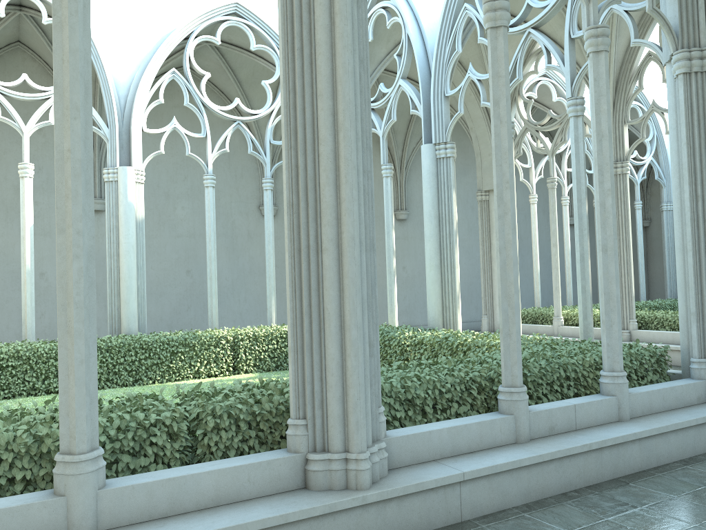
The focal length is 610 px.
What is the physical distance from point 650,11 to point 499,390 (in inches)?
171

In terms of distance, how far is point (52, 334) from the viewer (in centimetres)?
1473

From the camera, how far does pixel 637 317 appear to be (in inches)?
510

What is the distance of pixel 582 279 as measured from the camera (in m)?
7.99

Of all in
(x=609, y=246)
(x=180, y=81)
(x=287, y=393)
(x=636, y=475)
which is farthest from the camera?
(x=180, y=81)

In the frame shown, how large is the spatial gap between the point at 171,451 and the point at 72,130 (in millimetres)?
2115

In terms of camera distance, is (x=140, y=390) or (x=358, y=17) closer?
(x=358, y=17)

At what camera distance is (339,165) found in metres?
4.10

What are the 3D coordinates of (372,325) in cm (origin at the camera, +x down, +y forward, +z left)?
(43, 436, -14)

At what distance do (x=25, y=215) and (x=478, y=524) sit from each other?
9737 millimetres

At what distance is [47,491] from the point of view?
344cm

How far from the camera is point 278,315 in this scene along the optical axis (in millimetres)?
17639

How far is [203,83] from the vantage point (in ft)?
41.2

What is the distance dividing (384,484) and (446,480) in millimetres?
456

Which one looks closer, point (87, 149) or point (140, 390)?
point (87, 149)

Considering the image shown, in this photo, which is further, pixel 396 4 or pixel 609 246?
pixel 396 4

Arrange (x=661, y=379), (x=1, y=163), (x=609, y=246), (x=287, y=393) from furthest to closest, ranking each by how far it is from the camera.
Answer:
1. (x=1, y=163)
2. (x=661, y=379)
3. (x=609, y=246)
4. (x=287, y=393)

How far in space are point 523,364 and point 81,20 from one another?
15.0 feet

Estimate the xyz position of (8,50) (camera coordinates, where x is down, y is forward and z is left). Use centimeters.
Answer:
(-510, 1453, 818)

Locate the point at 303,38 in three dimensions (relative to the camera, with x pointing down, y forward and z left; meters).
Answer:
(-1.55, 4.18, 0.34)

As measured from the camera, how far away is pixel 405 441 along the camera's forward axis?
446 centimetres

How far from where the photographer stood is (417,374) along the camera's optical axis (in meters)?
5.17

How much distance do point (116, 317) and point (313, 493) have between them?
8608 mm
